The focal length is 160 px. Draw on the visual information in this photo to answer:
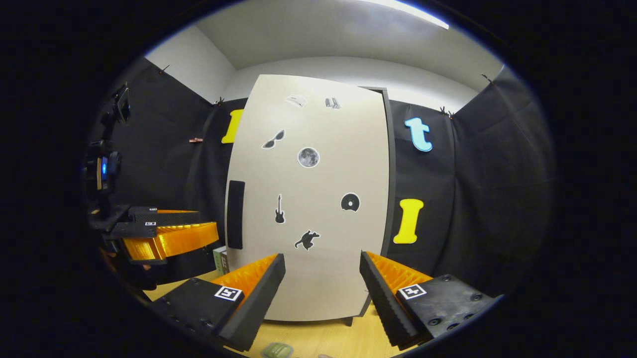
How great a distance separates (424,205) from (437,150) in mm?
162

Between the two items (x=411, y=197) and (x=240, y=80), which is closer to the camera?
(x=411, y=197)

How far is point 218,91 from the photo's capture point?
66.0 cm

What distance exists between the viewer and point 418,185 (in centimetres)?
32.2

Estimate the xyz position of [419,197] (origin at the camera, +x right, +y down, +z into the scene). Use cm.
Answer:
(23.0, 3.9, 31.9)

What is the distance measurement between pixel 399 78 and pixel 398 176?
1.411 ft

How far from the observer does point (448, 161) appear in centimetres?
31.4

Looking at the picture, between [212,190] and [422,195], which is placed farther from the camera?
[212,190]

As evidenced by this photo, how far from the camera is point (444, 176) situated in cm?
31.3

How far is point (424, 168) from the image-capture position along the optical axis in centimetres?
32.4

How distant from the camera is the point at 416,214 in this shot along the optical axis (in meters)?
0.315

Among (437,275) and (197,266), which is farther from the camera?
(197,266)

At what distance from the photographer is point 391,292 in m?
0.063

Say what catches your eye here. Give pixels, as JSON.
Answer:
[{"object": "table", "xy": [318, 338]}, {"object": "pale cream cabinet door", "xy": [318, 199]}]

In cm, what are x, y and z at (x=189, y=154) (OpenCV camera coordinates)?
(-45.2, -11.3, 41.7)

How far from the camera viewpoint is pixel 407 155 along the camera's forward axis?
1.093 ft

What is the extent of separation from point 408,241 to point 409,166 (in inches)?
7.81

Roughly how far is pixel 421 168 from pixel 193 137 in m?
0.714
